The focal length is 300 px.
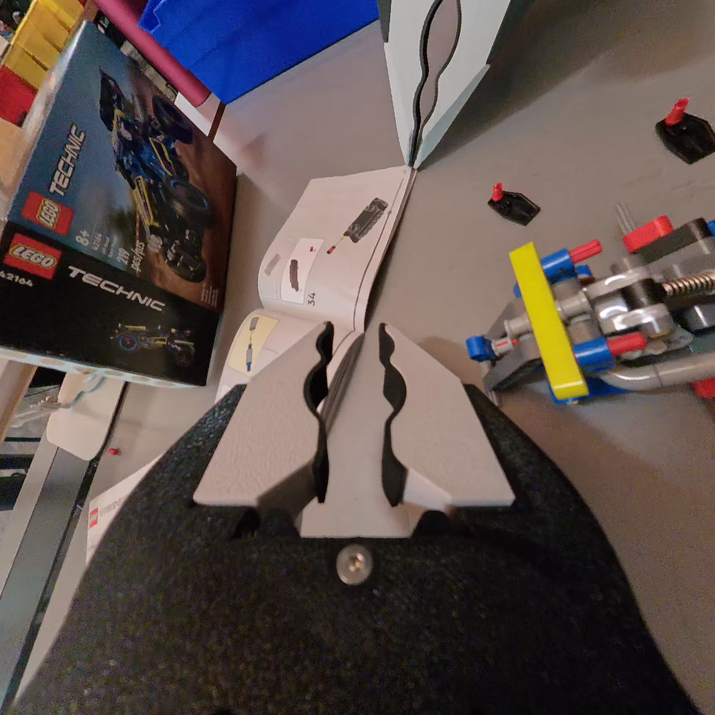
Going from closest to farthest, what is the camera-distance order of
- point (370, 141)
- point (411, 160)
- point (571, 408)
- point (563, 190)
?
point (571, 408) < point (563, 190) < point (411, 160) < point (370, 141)

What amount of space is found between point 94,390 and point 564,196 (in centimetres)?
49.3

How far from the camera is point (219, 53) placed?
346 mm

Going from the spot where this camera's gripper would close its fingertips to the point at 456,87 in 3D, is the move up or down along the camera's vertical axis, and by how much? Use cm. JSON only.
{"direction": "up", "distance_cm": 14.0}

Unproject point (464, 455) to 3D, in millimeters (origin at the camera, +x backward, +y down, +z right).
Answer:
(-73, 24, 26)

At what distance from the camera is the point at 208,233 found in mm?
287

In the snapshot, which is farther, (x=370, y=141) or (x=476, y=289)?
(x=370, y=141)

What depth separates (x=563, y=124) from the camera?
17.5 cm

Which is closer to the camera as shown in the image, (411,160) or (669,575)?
(669,575)

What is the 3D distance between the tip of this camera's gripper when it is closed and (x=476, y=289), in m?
0.077

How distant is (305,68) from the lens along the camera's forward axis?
0.334m

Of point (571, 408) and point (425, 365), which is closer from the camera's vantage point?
point (425, 365)

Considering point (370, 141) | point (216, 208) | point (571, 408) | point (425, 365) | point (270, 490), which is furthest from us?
point (216, 208)

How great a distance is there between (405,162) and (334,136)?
0.105m

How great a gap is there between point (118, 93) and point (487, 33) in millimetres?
269

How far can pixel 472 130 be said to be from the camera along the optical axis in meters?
0.205

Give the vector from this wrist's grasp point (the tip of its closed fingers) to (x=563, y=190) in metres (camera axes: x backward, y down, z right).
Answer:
(-0.012, -0.078, 0.113)

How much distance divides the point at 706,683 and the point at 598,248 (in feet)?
0.486

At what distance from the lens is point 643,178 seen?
14.8cm

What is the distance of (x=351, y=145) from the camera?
0.860ft

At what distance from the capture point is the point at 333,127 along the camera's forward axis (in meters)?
0.282

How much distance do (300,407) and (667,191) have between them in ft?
0.642

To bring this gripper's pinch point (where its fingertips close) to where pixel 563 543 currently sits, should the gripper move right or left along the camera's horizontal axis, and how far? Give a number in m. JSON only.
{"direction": "right", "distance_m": 0.039}

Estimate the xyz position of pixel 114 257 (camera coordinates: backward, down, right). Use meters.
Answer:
(-0.211, -0.070, -0.171)

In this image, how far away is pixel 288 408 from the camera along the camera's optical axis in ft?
0.285

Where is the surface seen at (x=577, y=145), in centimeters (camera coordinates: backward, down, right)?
(-16.8, -11.9, 12.3)

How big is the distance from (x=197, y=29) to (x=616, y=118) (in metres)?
0.416
